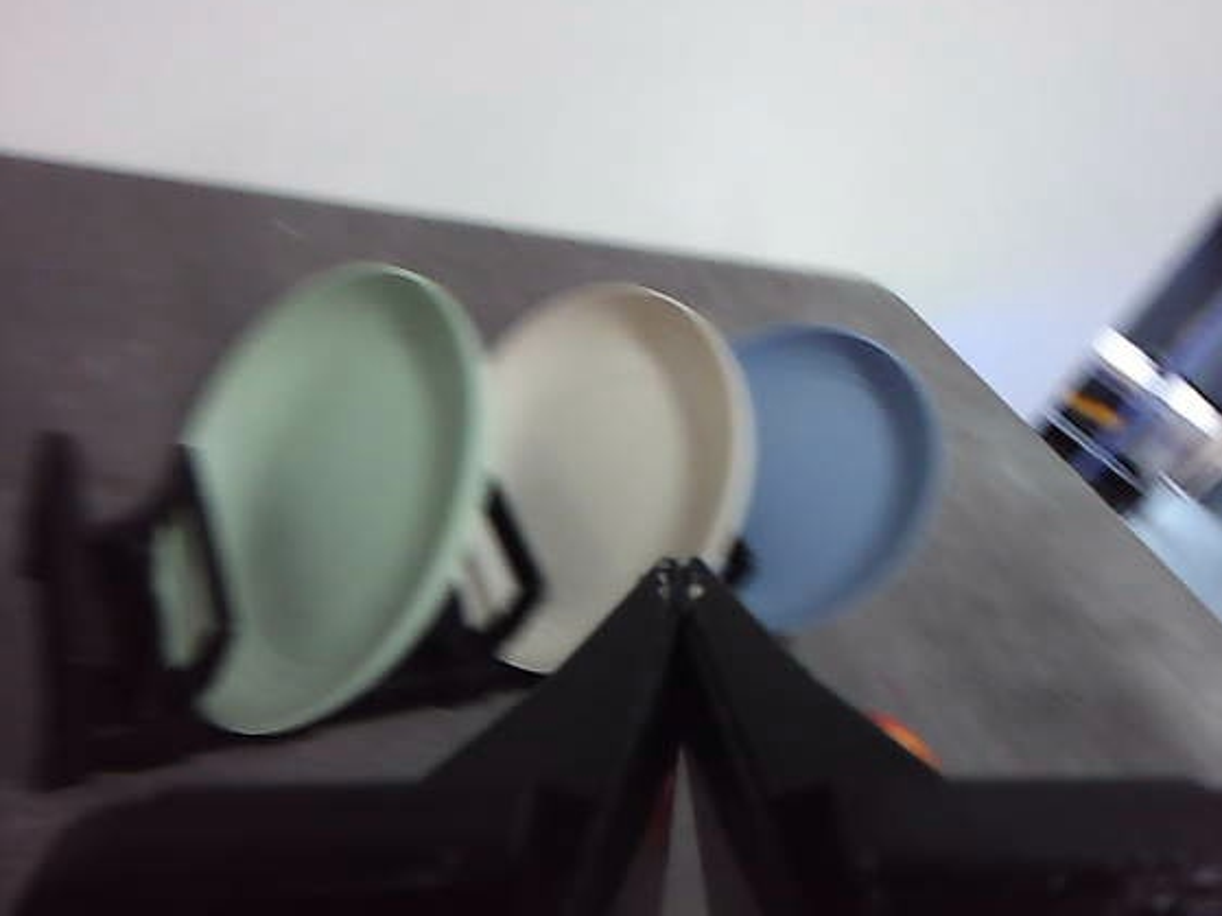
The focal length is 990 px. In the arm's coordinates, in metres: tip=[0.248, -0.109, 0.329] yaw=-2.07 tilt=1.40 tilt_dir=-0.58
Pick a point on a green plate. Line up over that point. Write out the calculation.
Green plate: pixel (337, 490)
Going straight down, the gripper lands: below the image
Gap right in the image: about -0.063 m
Gap up in the image: about 0.255 m
Image right, in the arm's axes = (cos(yaw), sin(yaw)) = (cos(-2.07), sin(-2.07)) = (-0.479, -0.878)
Image up, in the arm's axes = (-sin(yaw), cos(yaw)) = (0.878, -0.479)
Move = gap right * image right + gap up * image up = -0.063 * (-0.479, -0.878) + 0.255 * (0.878, -0.479) = (0.254, -0.067) m
New position = tip + move = (0.248, -0.109) + (0.254, -0.067) = (0.502, -0.176) m
Distance to move = sqrt(0.254^2 + (-0.067)^2) = 0.263 m
Lined up already (within 0.02 m)? 0.263 >= 0.02, so no
